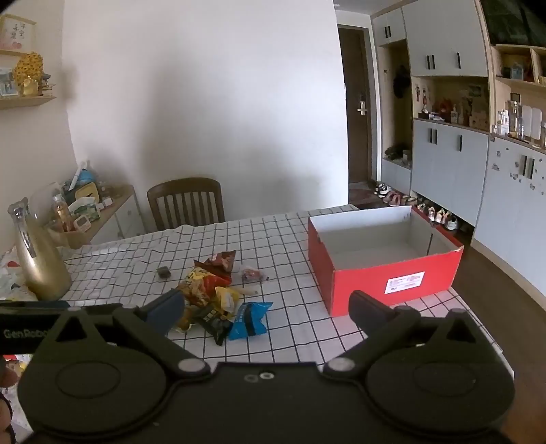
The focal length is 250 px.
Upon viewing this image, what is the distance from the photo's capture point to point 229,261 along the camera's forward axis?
55.6cm

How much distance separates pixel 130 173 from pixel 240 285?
1.123 meters

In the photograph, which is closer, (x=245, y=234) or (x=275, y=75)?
(x=245, y=234)

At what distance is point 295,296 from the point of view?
0.494 m

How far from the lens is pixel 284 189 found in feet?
4.839

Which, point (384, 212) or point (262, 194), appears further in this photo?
point (262, 194)

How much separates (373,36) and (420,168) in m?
1.747

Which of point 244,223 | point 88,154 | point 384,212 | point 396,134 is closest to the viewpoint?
point 384,212

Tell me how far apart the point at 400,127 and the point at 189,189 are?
2779mm

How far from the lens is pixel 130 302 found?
0.508 m

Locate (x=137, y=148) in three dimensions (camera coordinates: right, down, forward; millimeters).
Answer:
(-727, -471, 1221)

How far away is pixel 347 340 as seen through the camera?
1.249 feet

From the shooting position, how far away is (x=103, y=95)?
3.389ft

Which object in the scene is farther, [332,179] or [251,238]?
[332,179]

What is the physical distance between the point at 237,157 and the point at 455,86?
89.88 inches

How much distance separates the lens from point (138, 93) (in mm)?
1082

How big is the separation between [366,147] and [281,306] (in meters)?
3.129

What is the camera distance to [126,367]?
0.049 metres

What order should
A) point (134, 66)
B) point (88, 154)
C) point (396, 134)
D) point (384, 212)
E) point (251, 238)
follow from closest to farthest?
point (384, 212) → point (251, 238) → point (134, 66) → point (88, 154) → point (396, 134)

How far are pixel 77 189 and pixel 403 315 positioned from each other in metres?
1.350

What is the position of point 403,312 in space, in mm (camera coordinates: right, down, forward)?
(50, 29, 81)

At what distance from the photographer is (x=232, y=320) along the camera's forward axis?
45.1 centimetres

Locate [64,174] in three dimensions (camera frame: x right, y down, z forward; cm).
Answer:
(-111.3, -32.2, 102.9)
